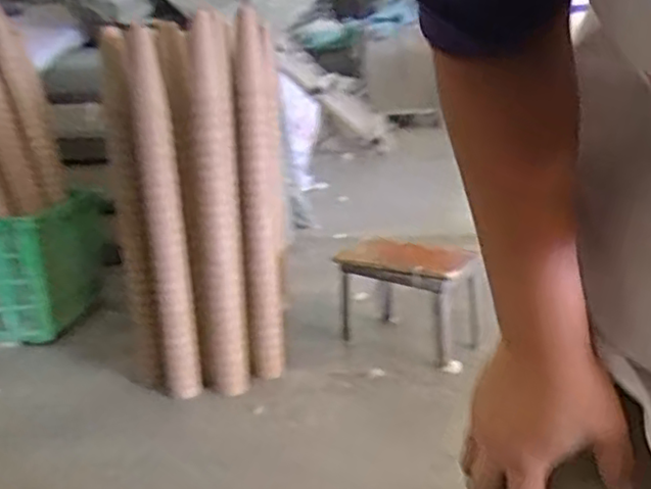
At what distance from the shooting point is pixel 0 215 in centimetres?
183.7

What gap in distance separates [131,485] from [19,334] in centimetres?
71.2

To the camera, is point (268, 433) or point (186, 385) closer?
point (268, 433)

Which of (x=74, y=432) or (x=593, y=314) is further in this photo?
(x=74, y=432)

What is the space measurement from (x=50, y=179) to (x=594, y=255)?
71.11 inches

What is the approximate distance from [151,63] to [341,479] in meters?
0.864

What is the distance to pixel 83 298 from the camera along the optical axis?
1.929 metres

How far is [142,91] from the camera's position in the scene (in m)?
1.365

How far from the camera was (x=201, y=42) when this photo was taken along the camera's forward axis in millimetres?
1399

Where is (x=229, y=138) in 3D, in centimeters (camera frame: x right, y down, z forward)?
(-20.0, -22.2, 147.1)

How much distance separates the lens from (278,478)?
1253 mm

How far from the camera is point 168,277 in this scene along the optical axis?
1.488m

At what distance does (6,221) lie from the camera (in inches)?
72.42

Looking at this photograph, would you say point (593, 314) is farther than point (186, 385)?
No

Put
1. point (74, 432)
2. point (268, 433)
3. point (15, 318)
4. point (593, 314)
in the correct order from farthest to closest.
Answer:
point (15, 318), point (74, 432), point (268, 433), point (593, 314)

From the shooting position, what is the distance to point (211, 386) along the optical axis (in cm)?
162.7

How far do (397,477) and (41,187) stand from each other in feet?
4.144

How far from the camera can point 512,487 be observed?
0.434 metres

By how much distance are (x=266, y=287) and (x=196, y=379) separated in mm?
262

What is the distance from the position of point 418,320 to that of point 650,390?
155.2 centimetres

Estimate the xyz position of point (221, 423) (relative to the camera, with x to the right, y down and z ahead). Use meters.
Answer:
(-0.219, 0.376, 1.476)

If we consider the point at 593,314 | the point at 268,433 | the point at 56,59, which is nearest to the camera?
the point at 593,314

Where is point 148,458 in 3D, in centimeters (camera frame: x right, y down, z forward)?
(-35.2, 42.7, 139.5)
